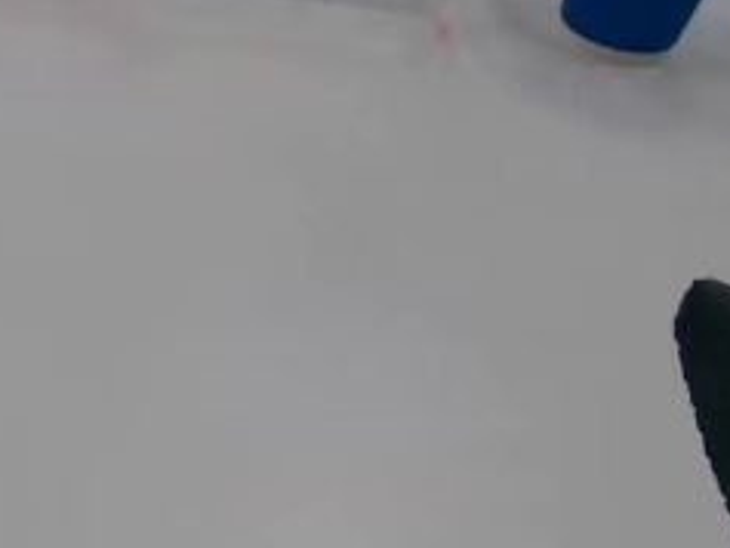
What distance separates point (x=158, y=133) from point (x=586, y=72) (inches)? 8.6
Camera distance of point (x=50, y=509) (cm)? 25.6
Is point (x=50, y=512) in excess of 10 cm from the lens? yes
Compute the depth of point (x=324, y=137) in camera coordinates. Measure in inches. 16.8
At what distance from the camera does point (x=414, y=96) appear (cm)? 46.5
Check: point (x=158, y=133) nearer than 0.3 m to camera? no
